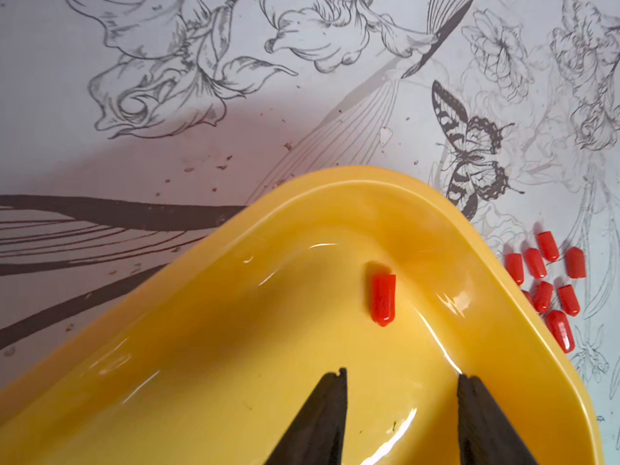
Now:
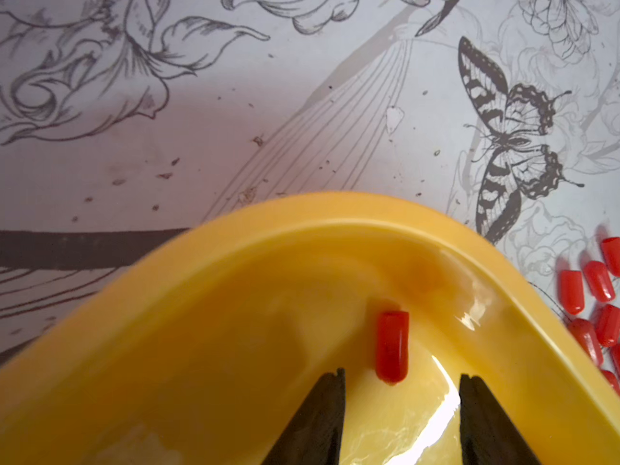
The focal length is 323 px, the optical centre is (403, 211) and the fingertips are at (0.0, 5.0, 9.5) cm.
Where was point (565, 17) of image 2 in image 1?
[509, 70]
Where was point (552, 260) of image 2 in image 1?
[500, 246]
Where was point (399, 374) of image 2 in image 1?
[388, 317]
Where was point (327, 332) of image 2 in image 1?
[337, 283]
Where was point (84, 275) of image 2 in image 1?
[162, 234]
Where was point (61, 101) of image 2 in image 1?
[151, 110]
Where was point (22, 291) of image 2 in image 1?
[118, 243]
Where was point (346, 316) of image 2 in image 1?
[348, 275]
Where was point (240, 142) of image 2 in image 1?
[275, 147]
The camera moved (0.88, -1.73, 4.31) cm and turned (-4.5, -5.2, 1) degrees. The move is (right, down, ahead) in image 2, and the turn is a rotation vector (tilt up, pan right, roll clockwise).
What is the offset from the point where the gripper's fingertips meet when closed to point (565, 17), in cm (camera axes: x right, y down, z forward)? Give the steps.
Match in image 1: (509, 70)
Lens distortion: small
With the camera's turn undone = (509, 70) rotated by (4.5, 5.2, -1) degrees = (545, 31)
Disparity in x = 545 - 565 = -20 px
Pixels from centre = 545 - 403 = 142 px
Depth = (focal length * move right - pixels from centre * move ahead) / disparity = (323 * 0.88 - 142 * 4.31) / (-20) = (284.24 - 612.02) / (-20) = -327.78 / (-20) = 16.4 cm
Right of the camera ≈ 8.3 cm
Down from the camera ≈ -9.3 cm
Offset = (right, down, depth) - fingertips = (8.3, -9.3, 16.4) - (0.0, 5.0, 9.5) = (8.3, -14.3, 6.9) cm
Would the fingertips close on that exact spot? no
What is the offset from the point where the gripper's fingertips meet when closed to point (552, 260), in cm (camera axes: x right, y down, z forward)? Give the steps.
Match in image 1: (500, 246)
Lens distortion: small
With the camera's turn undone = (500, 246) rotated by (4.5, 5.2, -1) degrees = (533, 219)
Disparity in y = 219 - 260 = -41 px
Pixels from centre = 219 - 211 = 8 px
Depth = (focal length * move down - pixels from centre * move ahead) / disparity = (323 * (-1.73) - 8 * 4.31) / (-41) = (-558.79 - 34.48) / (-41) = -593.27 / (-41) = 14.5 cm
Right of the camera = (x - centre x) * depth / focal length = (552 - 403) * 14.5 / 323 = 6.7 cm
Down from the camera = (y - centre y) * depth / focal length = (260 - 211) * 14.5 / 323 = 2.2 cm
Offset = (right, down, depth) - fingertips = (6.7, 2.2, 14.5) - (0.0, 5.0, 9.5) = (6.7, -2.8, 5.0) cm
Would the fingertips close on that exact spot? no
